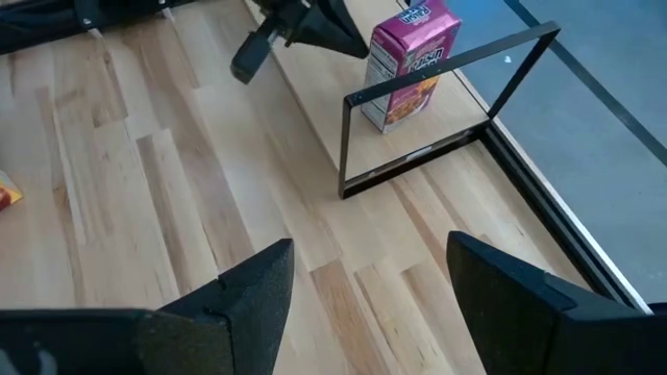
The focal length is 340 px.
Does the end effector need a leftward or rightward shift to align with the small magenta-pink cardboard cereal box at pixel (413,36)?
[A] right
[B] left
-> A
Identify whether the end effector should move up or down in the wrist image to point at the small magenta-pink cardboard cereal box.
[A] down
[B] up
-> B
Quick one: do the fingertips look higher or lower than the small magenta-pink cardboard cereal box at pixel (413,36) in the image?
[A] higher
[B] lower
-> B
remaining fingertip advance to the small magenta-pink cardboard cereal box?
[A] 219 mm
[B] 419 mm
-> A
